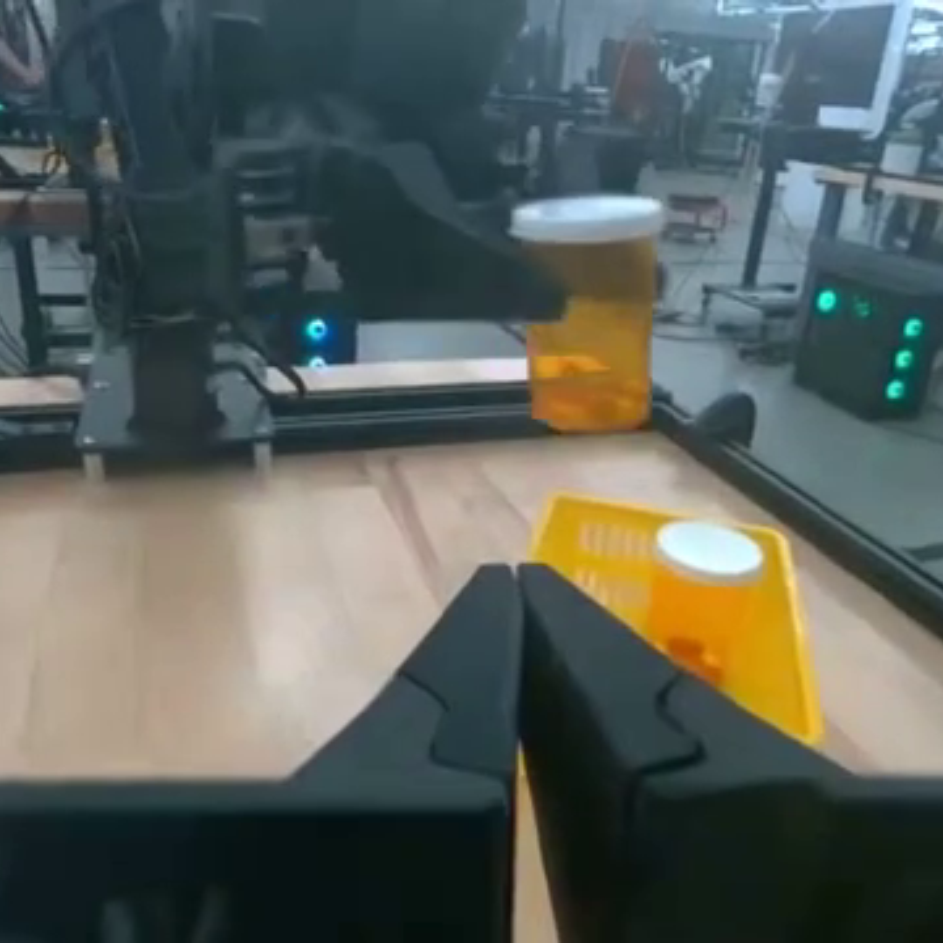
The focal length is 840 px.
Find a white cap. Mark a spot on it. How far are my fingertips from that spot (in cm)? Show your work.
Where the fingertips would meet: pixel (520, 610), depth ≈ 10.9 cm
White cap: pixel (580, 221), depth ≈ 24.4 cm
Ahead = object depth − fingertip depth = 24.4 − 10.9 = 13.5 cm
Right of the fingertips ≈ 3.1 cm
Down from the fingertips ≈ -9.0 cm
Straight-line distance = √(ahead² + right² + down²) = √(13.5² + 3.1² + (-9.0)²) = 16.5 cm
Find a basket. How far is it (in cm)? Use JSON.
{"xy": [595, 535], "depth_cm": 41.0}
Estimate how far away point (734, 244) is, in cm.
447.7
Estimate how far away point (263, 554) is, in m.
0.467
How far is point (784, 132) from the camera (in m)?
4.126
